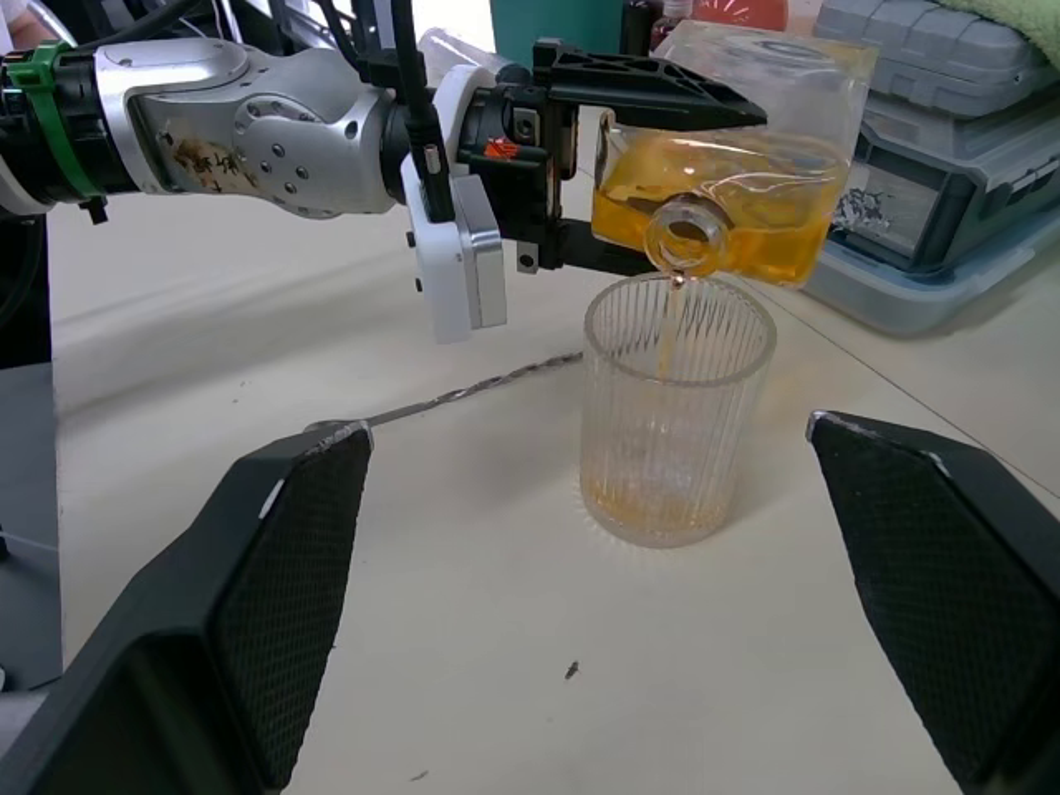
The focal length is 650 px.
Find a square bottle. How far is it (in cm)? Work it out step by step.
Position in the image: (731, 207)
Edges: (600, 134), (848, 171)
Size in pixels = √((848 − 600)² + (171 − 134)²) = 251 px
Actual size ≈ 8.8 cm
Distance from the camera = focal length × actual size ÷ size in pixels = 650 × 8.8 ÷ 251 = 22.8 cm
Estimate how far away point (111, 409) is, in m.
0.332
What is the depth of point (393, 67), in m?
0.217
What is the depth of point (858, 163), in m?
0.355
